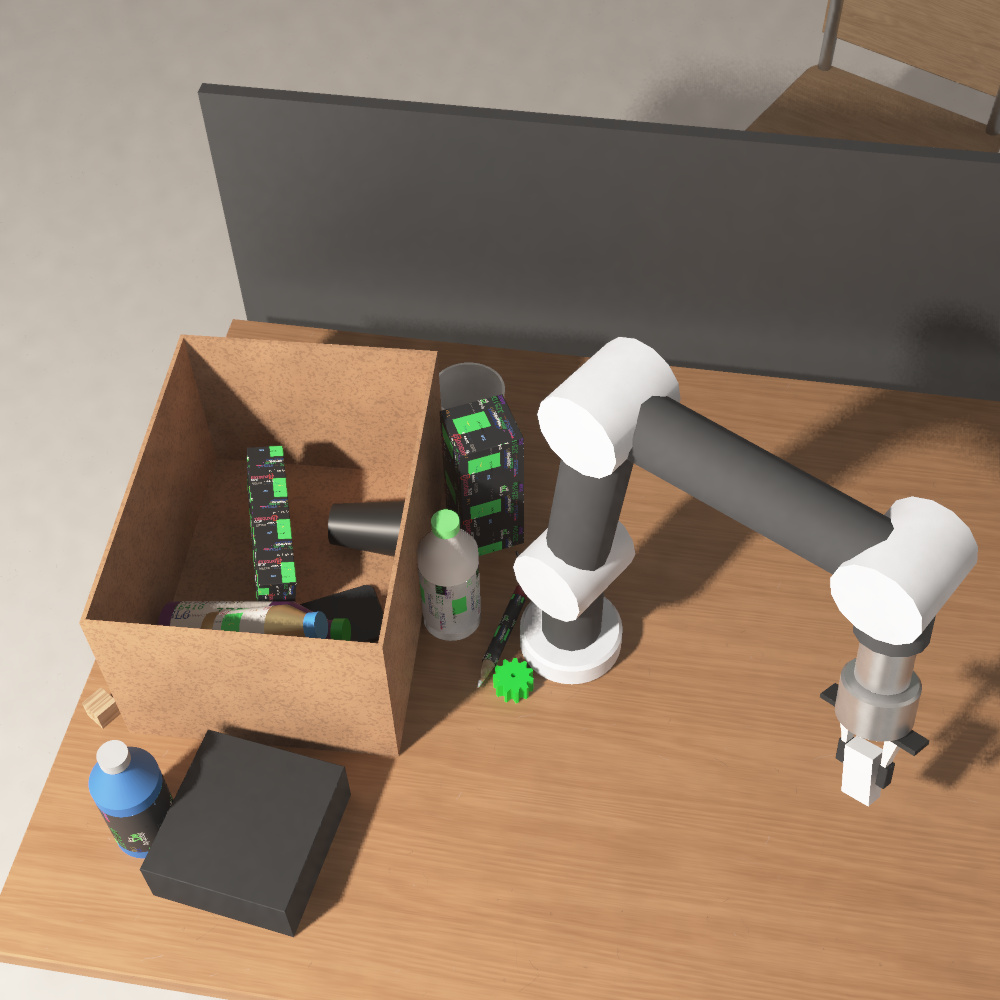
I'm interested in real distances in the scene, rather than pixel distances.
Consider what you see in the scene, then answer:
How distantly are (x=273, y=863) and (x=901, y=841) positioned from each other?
25.32 inches

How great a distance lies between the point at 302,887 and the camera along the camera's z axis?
4.451 feet

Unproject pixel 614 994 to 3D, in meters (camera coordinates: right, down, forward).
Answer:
(0.111, 0.479, 1.328)

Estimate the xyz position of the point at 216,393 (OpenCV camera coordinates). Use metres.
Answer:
(-0.342, -0.128, 1.655)

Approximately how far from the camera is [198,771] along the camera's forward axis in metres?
1.410

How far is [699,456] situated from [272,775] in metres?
0.561

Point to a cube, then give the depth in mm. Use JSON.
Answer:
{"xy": [101, 708], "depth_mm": 1502}

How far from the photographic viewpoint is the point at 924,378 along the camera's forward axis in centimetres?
188.8

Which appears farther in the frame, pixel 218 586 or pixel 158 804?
pixel 218 586

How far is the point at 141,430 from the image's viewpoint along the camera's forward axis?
2911 mm

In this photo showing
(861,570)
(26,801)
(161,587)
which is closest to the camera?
(861,570)

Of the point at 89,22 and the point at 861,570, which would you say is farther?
the point at 89,22

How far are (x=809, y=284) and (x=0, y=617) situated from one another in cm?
167.0

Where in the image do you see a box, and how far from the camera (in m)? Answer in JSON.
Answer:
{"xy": [248, 832], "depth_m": 1.367}

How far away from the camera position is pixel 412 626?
152.5 cm

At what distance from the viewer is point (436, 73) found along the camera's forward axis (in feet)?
12.126

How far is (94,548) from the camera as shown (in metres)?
2.719

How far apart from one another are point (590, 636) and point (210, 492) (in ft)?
1.737

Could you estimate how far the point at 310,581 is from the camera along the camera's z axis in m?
1.633
